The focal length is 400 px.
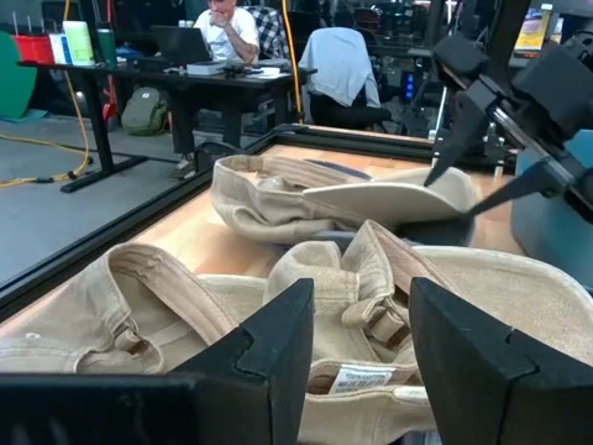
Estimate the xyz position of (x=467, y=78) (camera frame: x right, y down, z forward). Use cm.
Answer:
(13.9, -11.7, 31.4)

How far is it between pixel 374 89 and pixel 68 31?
7.307 ft

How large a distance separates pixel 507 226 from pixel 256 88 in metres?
1.902

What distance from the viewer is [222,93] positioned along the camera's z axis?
8.393 feet

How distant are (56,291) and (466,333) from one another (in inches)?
15.83

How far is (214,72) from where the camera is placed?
2.278 m

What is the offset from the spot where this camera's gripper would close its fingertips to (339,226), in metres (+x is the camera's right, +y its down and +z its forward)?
(0.021, -0.016, 0.262)

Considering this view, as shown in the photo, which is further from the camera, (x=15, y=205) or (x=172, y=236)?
(x=15, y=205)

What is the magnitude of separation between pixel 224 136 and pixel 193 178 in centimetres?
253.5

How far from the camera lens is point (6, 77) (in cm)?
456.1

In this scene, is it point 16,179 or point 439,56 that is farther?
point 16,179

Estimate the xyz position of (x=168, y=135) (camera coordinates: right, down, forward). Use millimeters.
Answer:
(-1313, -901, 4254)

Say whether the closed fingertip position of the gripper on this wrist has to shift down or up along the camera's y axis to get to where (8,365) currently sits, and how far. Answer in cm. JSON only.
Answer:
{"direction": "down", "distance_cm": 5.7}

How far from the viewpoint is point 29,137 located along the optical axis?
410.4cm

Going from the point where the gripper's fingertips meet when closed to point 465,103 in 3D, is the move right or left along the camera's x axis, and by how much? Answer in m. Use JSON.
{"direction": "right", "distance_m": 0.118}

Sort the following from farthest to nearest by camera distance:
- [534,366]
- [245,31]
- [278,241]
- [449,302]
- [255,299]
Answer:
[245,31], [278,241], [255,299], [449,302], [534,366]

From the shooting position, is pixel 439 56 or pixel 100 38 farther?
pixel 100 38

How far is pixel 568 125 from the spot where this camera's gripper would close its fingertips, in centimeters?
24.1

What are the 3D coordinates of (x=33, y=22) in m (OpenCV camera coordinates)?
(-2.805, -2.141, 4.510)

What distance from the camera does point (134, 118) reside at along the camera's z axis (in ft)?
13.915

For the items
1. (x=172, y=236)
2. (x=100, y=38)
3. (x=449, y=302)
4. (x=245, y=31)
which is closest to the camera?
(x=449, y=302)

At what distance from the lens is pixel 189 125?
313.4 centimetres

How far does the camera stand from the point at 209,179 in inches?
23.63

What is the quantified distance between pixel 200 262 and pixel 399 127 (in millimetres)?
3262

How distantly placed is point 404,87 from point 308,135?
3196 millimetres

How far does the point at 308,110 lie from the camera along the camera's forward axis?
3380 millimetres

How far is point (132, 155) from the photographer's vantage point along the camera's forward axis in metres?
3.696
